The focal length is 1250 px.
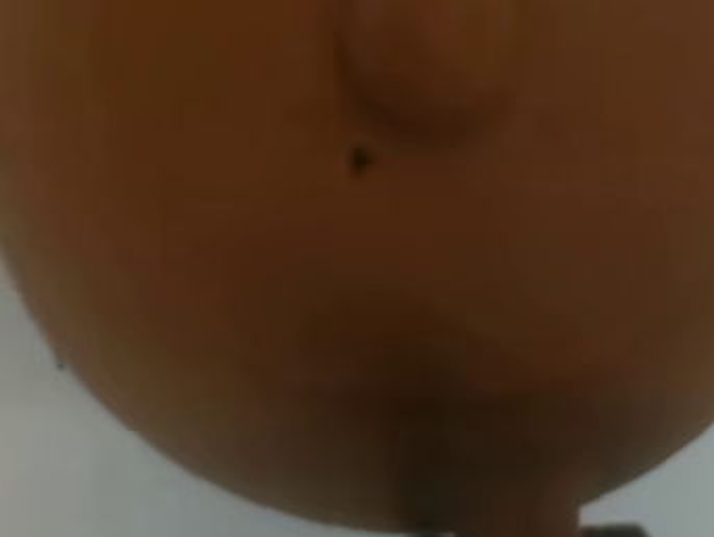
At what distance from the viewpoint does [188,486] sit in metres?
0.267

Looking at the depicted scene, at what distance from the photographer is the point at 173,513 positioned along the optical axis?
267mm

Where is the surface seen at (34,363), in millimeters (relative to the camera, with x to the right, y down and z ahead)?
(-59, 17, 238)

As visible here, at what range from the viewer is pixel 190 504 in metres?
0.269

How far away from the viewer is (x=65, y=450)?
0.248 metres

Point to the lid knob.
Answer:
(438, 15)

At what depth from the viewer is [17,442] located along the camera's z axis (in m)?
0.242

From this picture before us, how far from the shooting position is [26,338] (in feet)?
0.772

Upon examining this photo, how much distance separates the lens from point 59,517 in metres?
0.252

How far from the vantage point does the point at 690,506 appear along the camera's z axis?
379 mm
